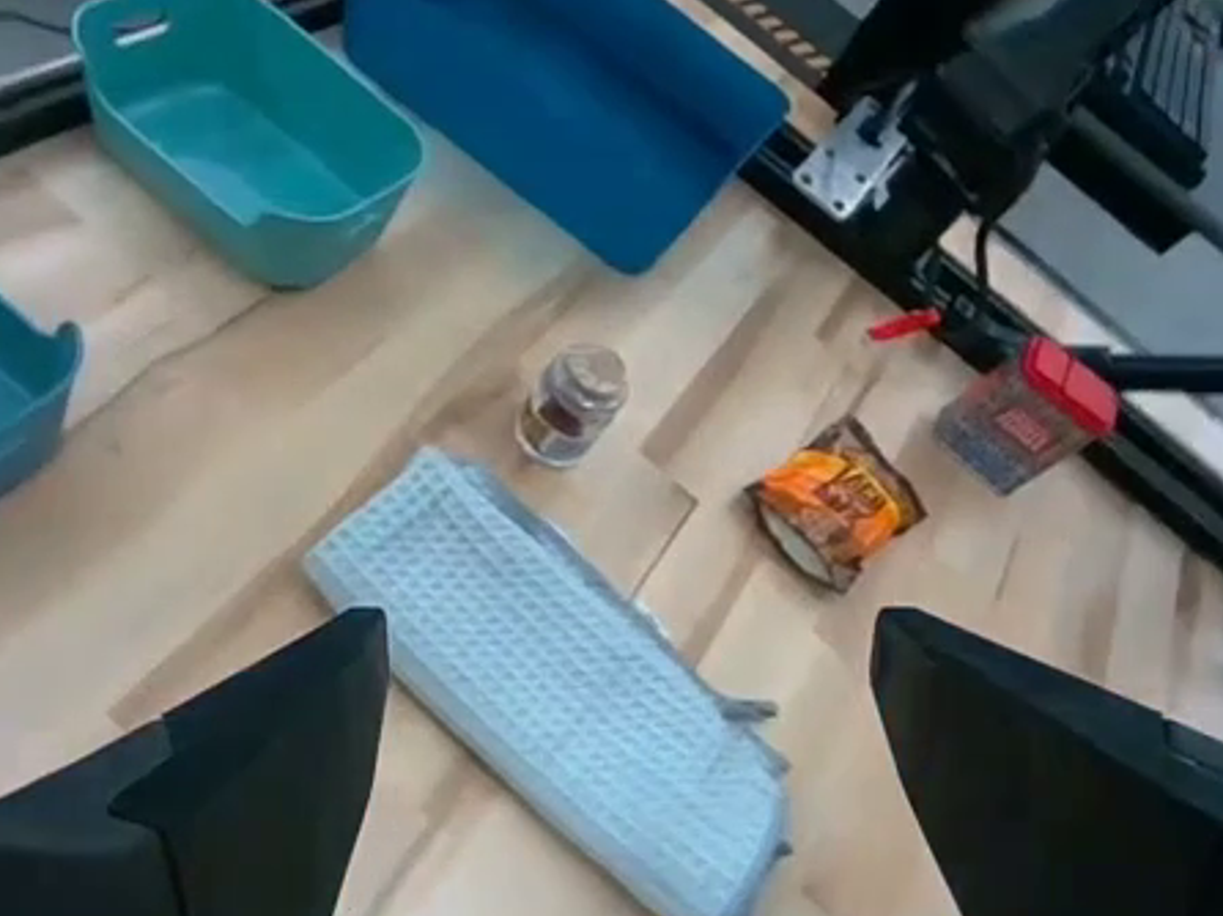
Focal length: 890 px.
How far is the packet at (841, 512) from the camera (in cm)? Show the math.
True size ≈ 7.1 cm
Opposite edges: (792, 453), (873, 550)
Size in the image = √((873 − 792)² + (550 − 453)²) = 126 px
Distance from the camera = focal length × true size ÷ size in the image = 890 × 7.1 ÷ 126 = 50.2 cm
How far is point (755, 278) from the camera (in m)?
0.600
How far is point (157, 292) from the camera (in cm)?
41.0
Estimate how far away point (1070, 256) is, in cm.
96.9
